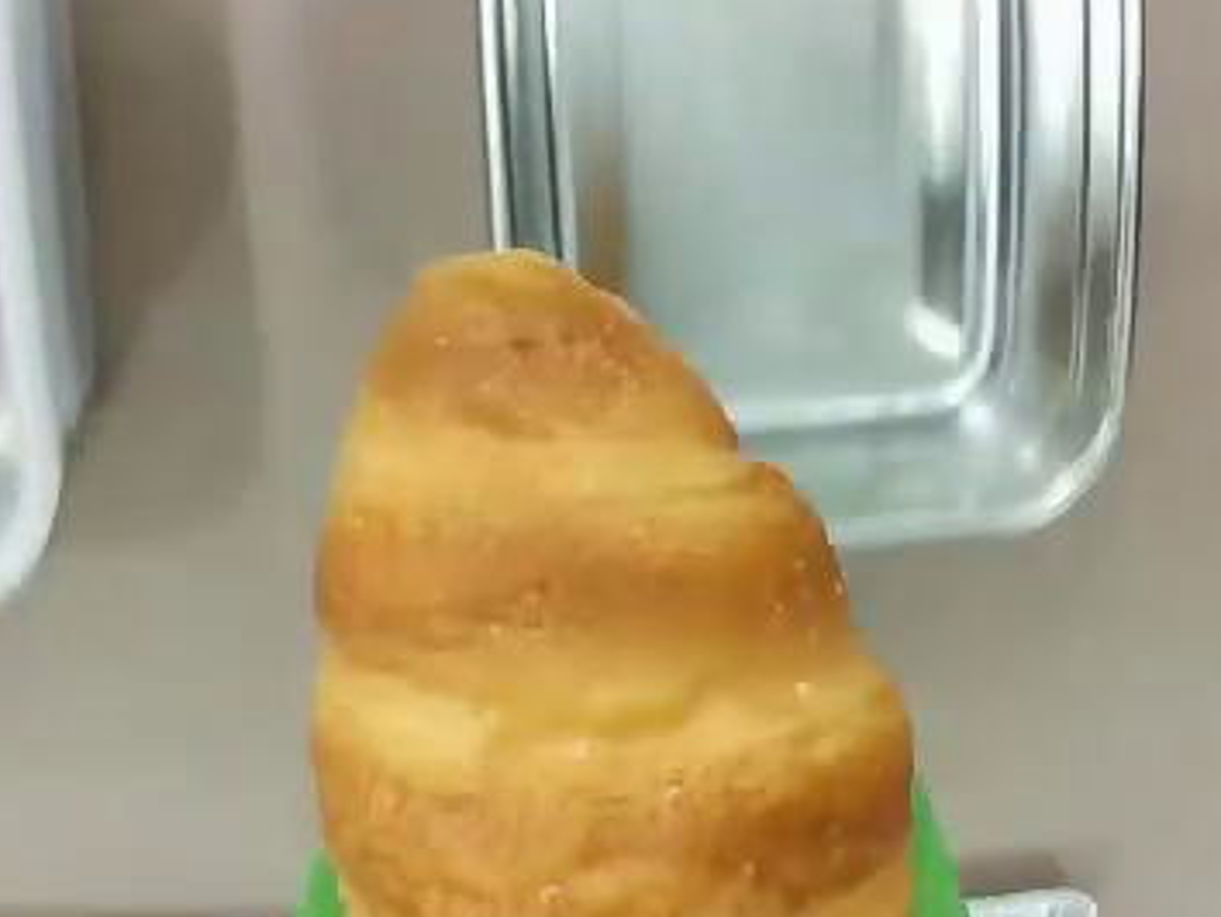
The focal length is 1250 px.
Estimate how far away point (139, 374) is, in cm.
28.1
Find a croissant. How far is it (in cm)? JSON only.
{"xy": [615, 736], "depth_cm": 9.5}
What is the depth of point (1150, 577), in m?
0.32
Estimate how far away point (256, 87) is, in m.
0.26
